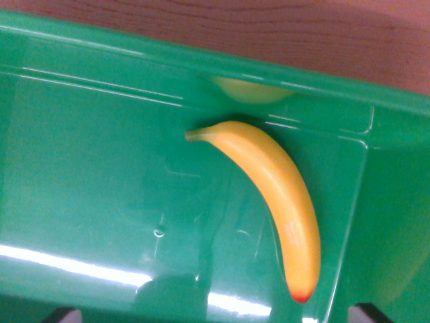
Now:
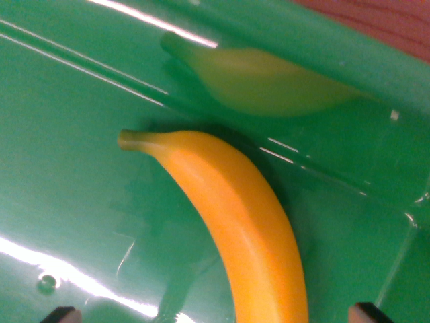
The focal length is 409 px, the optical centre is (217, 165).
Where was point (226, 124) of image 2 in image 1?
[243, 113]
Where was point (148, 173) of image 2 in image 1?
[203, 152]
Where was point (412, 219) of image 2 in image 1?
[364, 143]
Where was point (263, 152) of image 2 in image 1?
[268, 124]
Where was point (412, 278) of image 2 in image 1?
[371, 176]
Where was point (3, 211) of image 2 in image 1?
[125, 193]
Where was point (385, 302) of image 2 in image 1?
[359, 195]
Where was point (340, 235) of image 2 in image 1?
[324, 162]
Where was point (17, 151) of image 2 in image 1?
[126, 157]
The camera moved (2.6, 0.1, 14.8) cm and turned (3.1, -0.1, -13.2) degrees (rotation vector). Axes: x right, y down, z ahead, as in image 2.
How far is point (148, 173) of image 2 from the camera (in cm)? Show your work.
In image 1: (203, 152)
Lens distortion: small
With the camera's turn undone = (203, 152) rotated by (-3.1, 0.1, 13.2) degrees = (205, 171)
Disparity in x = 205 - 148 = 57 px
Pixels from centre = 205 - 217 = -12 px
Depth = (focal length * move right - pixels from centre * move ahead) / disparity = (409 * 2.6 - (-12) * 14.8) / 57 = (1063.4 - (-177.6)) / 57 = 1241 / 57 = 21.8 cm
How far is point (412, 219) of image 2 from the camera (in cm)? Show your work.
In image 1: (364, 143)
Lens distortion: small
With the camera's turn undone = (364, 143) rotated by (-3.1, 0.1, 13.2) degrees = (364, 199)
Disparity in x = 364 - 412 = -48 px
Pixels from centre = 364 - 217 = 147 px
Depth = (focal length * move right - pixels from centre * move ahead) / disparity = (409 * 2.6 - 147 * 14.8) / (-48) = (1063.4 - 2175.6) / (-48) = -1112.2 / (-48) = 23.2 cm
